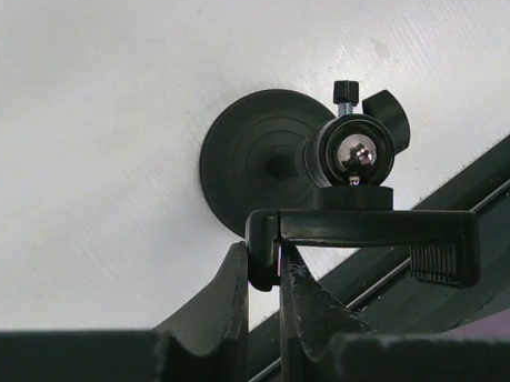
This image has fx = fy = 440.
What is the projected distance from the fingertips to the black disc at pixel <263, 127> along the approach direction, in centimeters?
roughly 15.4 centimeters
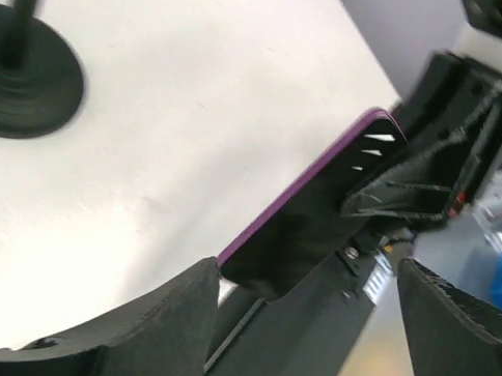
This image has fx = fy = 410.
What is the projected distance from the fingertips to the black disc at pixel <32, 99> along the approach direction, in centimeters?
roughly 19.8 centimeters
